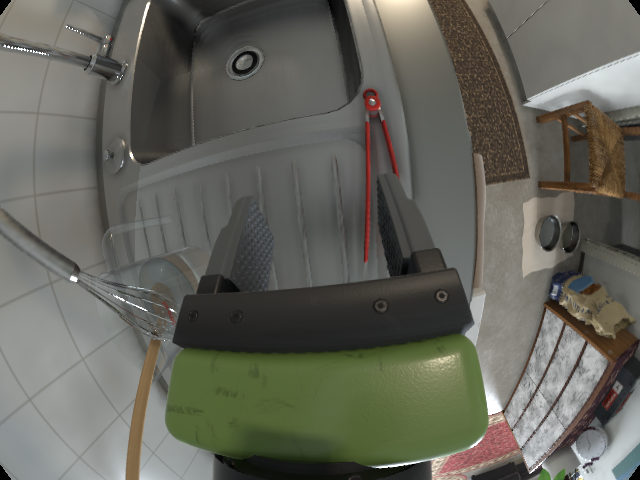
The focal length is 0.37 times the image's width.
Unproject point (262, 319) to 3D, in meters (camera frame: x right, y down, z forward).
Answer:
(-0.017, 0.023, 0.065)

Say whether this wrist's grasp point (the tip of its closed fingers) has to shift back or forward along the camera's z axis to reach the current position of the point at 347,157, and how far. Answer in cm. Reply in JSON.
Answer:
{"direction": "forward", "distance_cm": 11.6}

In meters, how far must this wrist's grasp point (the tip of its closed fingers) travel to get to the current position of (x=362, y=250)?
0.148

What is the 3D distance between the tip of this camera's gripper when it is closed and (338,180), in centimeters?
13.3

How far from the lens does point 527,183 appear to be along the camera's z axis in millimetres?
951

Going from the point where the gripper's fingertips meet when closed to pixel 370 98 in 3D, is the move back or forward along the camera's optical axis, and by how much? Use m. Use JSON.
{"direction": "forward", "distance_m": 0.065}

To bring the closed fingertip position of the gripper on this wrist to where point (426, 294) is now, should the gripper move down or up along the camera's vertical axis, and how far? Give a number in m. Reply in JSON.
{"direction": "down", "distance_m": 0.032}

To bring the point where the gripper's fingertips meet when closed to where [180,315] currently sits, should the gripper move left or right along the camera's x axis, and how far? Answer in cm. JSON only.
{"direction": "left", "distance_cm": 4.9}

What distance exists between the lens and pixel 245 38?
369 mm

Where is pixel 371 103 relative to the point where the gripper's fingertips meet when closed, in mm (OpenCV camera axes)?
(50, -115, 66)

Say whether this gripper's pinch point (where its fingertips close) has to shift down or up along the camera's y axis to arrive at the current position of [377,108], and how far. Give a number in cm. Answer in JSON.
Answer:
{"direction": "up", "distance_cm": 11.0}

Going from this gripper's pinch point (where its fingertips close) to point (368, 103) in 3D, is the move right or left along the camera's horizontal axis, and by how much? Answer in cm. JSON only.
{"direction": "right", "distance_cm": 4.7}

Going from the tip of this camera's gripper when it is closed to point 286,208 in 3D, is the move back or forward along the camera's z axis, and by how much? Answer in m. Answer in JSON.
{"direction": "forward", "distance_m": 0.139}

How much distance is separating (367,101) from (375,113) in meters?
0.022

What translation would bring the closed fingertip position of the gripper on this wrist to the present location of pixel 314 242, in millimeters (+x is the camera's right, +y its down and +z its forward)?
(-6, 19, 143)

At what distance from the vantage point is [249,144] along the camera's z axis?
0.253 metres

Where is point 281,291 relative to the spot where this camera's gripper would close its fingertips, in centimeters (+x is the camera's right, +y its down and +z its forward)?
(-1.2, 3.2, -6.0)

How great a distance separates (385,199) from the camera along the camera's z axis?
9.9 cm
